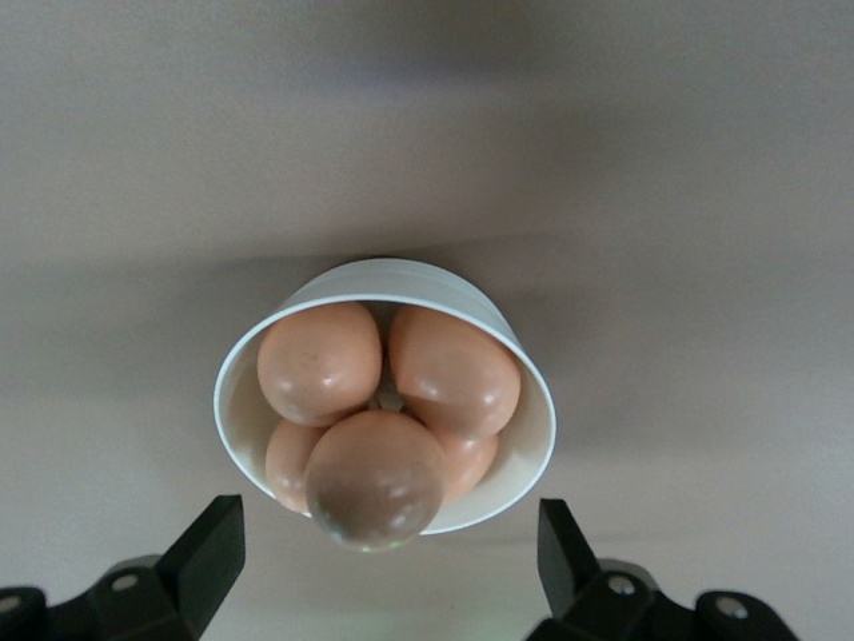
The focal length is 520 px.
<question>Before I do anything, I need to know how wide the egg seen at (322, 353) is. I need it in cm. Round it.</question>
<answer>4 cm</answer>
<question>What is the distance between the camera and the egg seen at (322, 353)? I need it in cm. Round it.</question>
<answer>16 cm</answer>
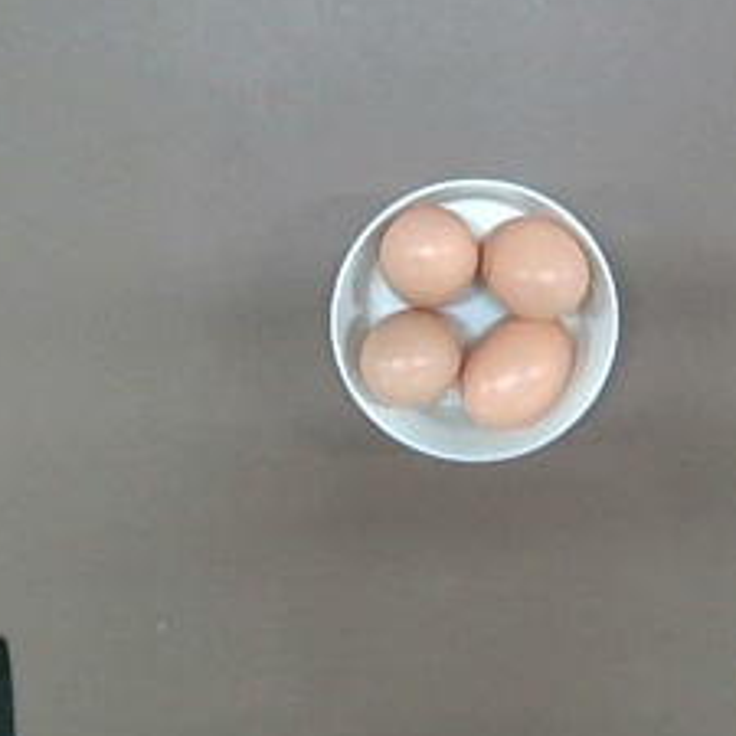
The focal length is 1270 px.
<question>Before I do anything, I need to know how wide the bowl seen at (439, 430) is. I need it in cm. Round it.</question>
<answer>12 cm</answer>
<question>What is the distance between the camera and the egg seen at (518, 371)? I need it in cm. Round it.</question>
<answer>53 cm</answer>
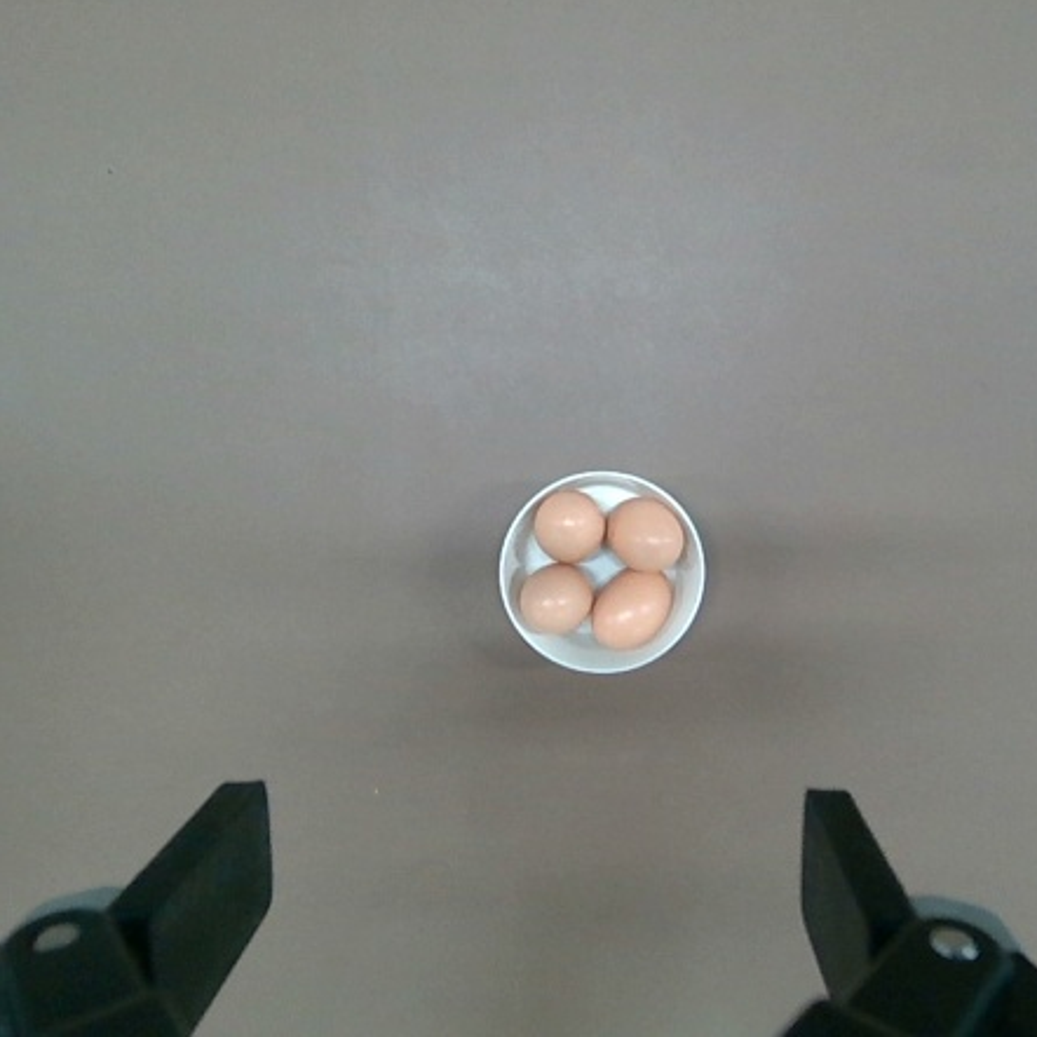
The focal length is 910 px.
<question>What is the distance between the camera and the egg seen at (632, 608)? I need it in cm. Round it.</question>
<answer>53 cm</answer>
